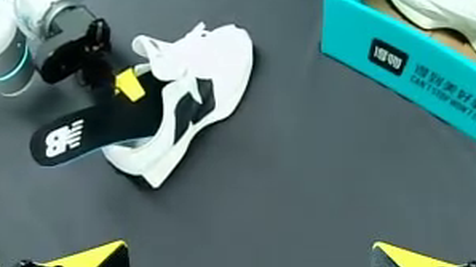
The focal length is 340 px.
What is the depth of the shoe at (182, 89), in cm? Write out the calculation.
Physical size ≈ 26.0 cm
Opposite edges: (154, 188), (202, 24)
Apparent size = √((202 − 154)² + (188 − 24)²) = 171 px
Depth = focal length × physical size ÷ apparent size = 340 × 26.0 ÷ 171 = 51.7 cm
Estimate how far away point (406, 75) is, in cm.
44.4
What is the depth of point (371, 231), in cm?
41.8
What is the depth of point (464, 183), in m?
0.42
